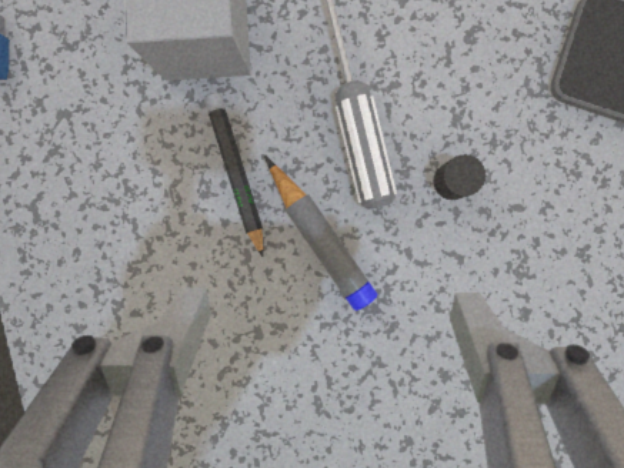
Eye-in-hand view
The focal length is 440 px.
- how far is it the cube located at (186, 6) to the cap located at (459, 177)
[centimetres] Leave out the unit.
= 16.7
- Guess how far the cube located at (186, 6) is from the lens. [centimetres] Leave out the unit.
= 22.0
- The marker located at (323, 240) — depth, in centimetres? Leave out the unit.
= 25.1
- Check whether the distance from the camera to the pencil located at (234, 169) is below 10 cm. Answer yes or no.
= No.
